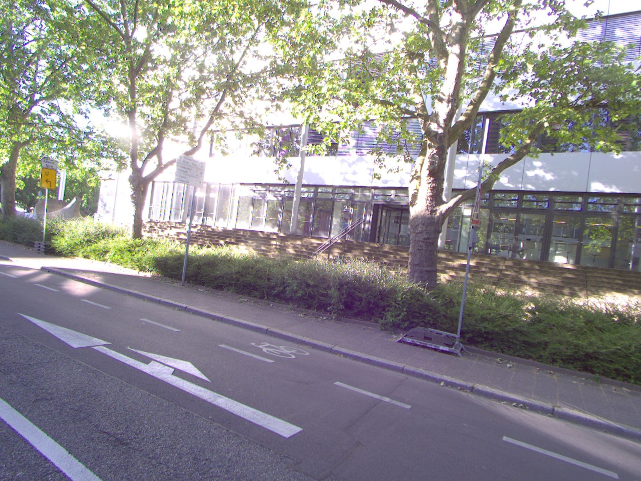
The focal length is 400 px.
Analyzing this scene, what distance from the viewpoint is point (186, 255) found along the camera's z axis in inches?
436

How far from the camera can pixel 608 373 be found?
661cm

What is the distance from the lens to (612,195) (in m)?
17.6

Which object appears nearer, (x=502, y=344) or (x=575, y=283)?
(x=502, y=344)

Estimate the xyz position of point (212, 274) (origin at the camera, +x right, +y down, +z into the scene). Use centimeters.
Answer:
(-306, 93, 1102)

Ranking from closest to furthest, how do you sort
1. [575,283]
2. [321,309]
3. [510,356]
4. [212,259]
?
[510,356] → [321,309] → [212,259] → [575,283]

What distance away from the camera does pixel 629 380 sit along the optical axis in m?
6.51

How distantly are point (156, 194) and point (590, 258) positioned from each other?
30.3m

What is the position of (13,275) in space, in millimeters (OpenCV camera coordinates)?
(-7882, 852, 9739)

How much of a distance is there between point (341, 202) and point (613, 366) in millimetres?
18868

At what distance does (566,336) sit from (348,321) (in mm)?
4025

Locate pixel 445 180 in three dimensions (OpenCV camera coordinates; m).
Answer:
(2.78, -1.27, 8.99)

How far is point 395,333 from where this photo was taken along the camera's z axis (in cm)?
815

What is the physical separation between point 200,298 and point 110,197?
1197 inches

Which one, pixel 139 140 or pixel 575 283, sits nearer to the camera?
pixel 575 283

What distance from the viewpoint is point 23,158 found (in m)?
19.9

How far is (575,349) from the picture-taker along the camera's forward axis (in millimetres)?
6858

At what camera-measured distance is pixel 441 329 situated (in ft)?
25.8

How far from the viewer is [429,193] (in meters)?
8.81

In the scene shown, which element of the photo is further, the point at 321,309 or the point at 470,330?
the point at 321,309

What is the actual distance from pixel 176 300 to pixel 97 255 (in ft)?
20.8

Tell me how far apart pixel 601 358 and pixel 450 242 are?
14.1 m

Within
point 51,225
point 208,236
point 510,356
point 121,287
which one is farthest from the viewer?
point 208,236
